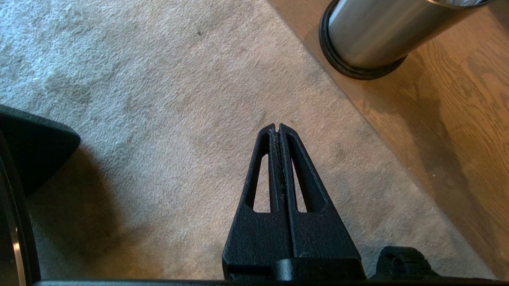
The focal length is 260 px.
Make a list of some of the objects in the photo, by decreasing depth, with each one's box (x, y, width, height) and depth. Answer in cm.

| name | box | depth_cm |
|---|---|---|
| beige rug | [0, 0, 493, 279] | 64.2 |
| black plastic object | [319, 0, 87, 80] | 63.1 |
| stainless steel trash can | [319, 0, 173, 79] | 52.1 |
| black plastic object | [0, 105, 80, 90] | 49.9 |

